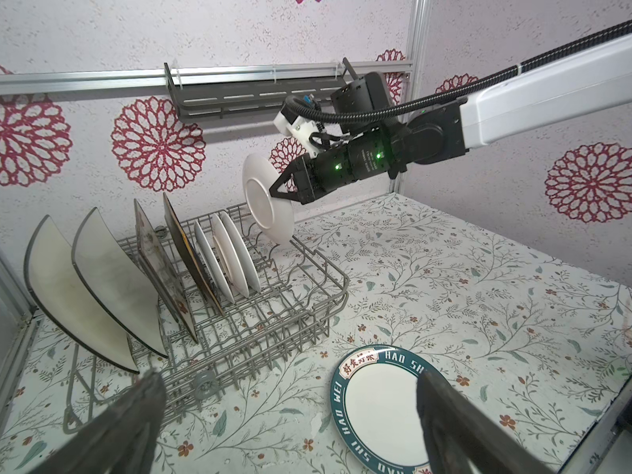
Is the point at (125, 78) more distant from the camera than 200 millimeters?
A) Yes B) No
A)
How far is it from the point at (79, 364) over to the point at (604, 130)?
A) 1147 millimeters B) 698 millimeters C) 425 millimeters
A)
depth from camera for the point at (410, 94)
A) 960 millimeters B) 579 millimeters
A)
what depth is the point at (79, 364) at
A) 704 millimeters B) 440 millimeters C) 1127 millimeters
B)
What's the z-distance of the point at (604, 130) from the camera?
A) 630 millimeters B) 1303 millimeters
A)
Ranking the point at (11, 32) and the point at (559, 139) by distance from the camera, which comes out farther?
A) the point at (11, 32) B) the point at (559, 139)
B)
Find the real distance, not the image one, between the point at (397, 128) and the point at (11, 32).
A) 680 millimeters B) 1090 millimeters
A)
